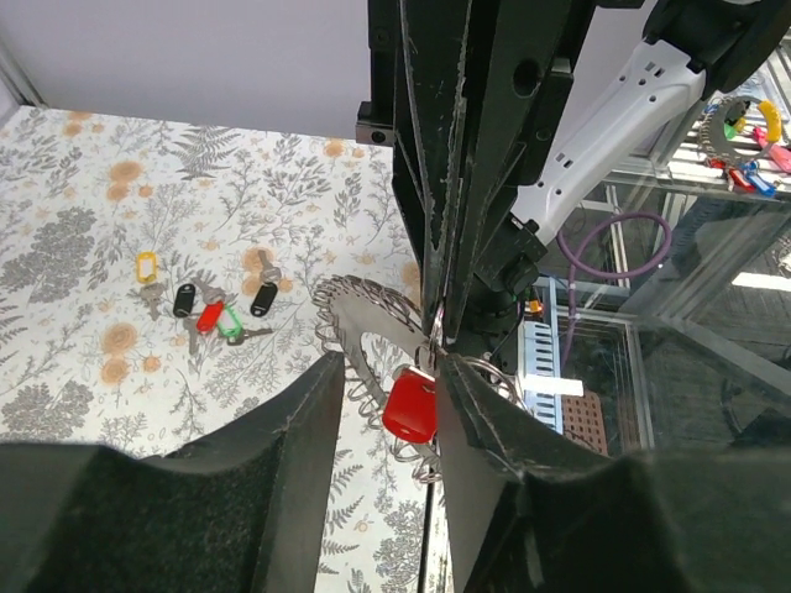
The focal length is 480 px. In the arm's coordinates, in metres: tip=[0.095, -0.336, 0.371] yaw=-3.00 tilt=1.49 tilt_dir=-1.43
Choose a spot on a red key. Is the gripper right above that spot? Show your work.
Red key: at (409, 409)
Where the gripper would land: (383, 422)
Error right in the image ≈ 0.009 m
Error up in the image ≈ 0.002 m
Image right, in the arm's axes = (cos(yaw), sin(yaw)) = (cos(-3.00), sin(-3.00)) = (-0.990, -0.141)
Image up, in the arm's axes = (-sin(yaw), cos(yaw)) = (0.141, -0.990)
Move = error right · image right + error up · image up = 0.009 · (-0.990, -0.141) + 0.002 · (0.141, -0.990) = (-0.009, -0.003) m
Goal = tip + move = (0.095, -0.336) + (-0.009, -0.003) = (0.086, -0.339) m
Distance to move = √((-0.009)² + (-0.003)²) = 0.009 m
Lined up (within 0.02 m)? 0.009 < 0.02, so yes
